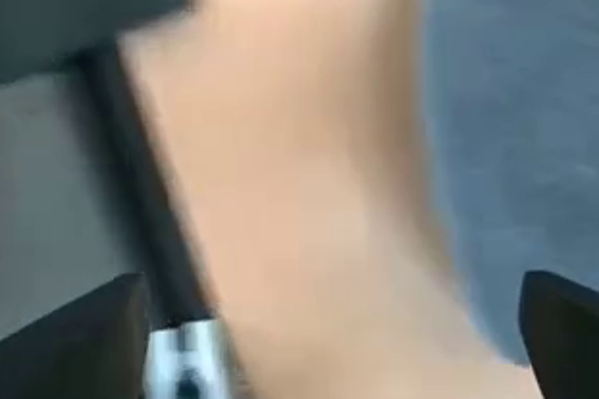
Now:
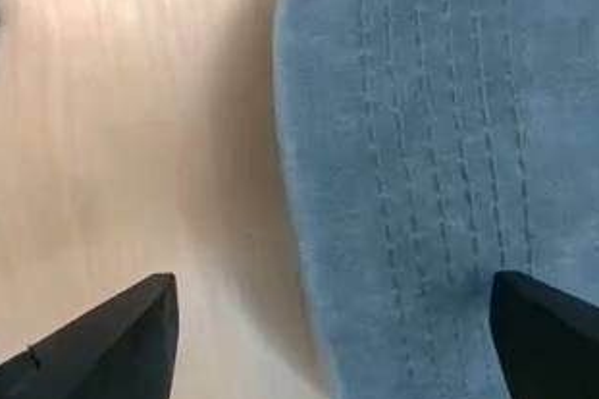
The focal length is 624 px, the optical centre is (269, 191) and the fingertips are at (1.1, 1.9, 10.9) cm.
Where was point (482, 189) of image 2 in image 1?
out of view
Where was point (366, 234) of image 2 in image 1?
[497, 177]
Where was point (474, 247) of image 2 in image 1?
out of view
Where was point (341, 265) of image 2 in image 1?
[472, 204]
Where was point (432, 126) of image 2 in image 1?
[568, 78]
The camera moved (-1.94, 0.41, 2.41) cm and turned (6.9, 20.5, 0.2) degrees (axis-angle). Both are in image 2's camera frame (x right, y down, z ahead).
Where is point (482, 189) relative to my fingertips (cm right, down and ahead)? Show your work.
In image 1: out of view, so can't triangulate
Estimated depth ~ 11.3 cm
Right of the camera = (x - centre x) * depth / focal length = (482 - 269) * 11.3 / 624 = 3.9 cm
Down from the camera = (y - centre y) * depth / focal length = (189 - 191) * 11.3 / 624 = 0.0 cm
Offset = (right, down, depth) - fingertips = (3.9, 0.0, 11.3) - (1.1, 1.9, 10.9) = (2.8, -1.9, 0.4) cm
Would the fingertips close on that exact spot? maybe
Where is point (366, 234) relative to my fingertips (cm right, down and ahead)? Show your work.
In image 1: (497, 177)
Lens distortion: small
Without the rotation = (497, 177) rotated by (-6.9, -20.5, -0.2) degrees = (265, 251)
Shift in x = 265 - 366 = -101 px
Pixels from centre = 265 - 269 = -4 px
Depth = (focal length * move right - pixels from centre * move ahead) / shift = (624 * (-1.94) - (-4) * 2.41) / (-101) = (-1210.56 - (-9.64)) / (-101) = -1200.92 / (-101) = 11.9 cm
Right of the camera = (x - centre x) * depth / focal length = (366 - 269) * 11.9 / 624 = 1.8 cm
Down from the camera = (y - centre y) * depth / focal length = (234 - 191) * 11.9 / 624 = 0.8 cm
Offset = (right, down, depth) - fingertips = (1.8, 0.8, 11.9) - (1.1, 1.9, 10.9) = (0.7, -1.1, 1.0) cm
Would the fingertips close on that exact spot? maybe
